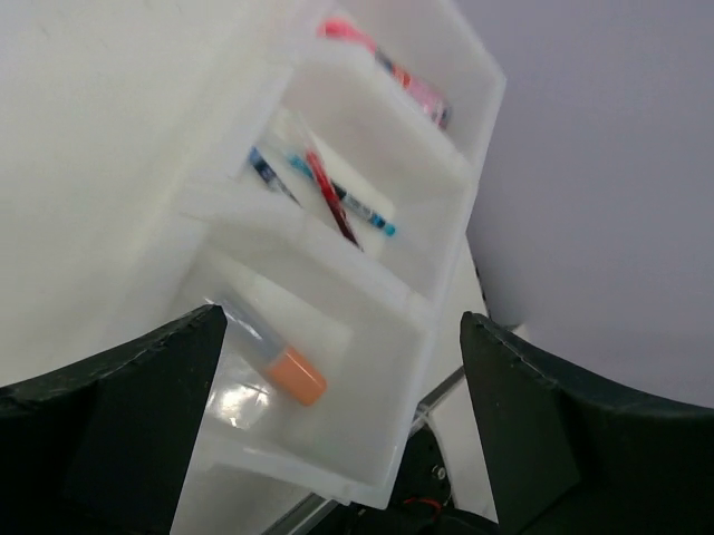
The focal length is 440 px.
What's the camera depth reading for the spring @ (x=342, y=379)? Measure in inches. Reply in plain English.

I can't spot any spring.

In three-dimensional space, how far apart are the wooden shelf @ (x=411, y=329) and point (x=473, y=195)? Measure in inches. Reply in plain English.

I don't see any wooden shelf in this image.

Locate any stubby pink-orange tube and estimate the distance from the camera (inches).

(x=280, y=361), 12 inches

